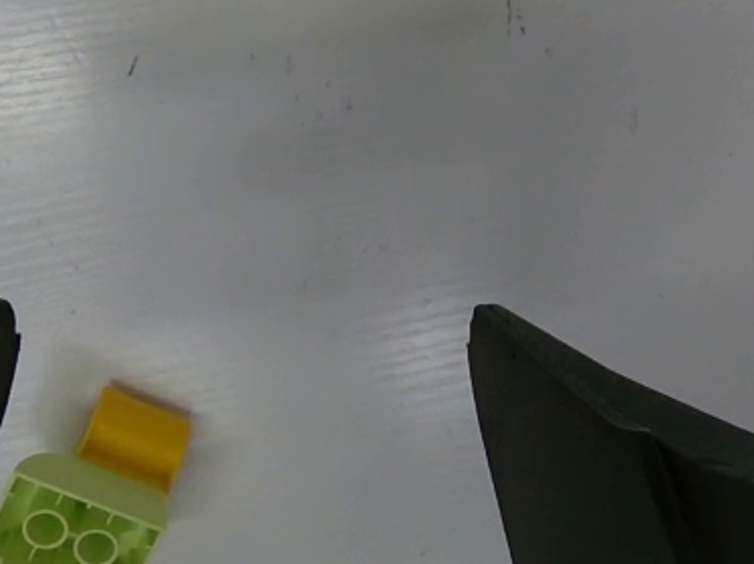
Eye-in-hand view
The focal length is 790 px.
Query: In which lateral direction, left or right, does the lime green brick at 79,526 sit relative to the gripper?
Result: Left.
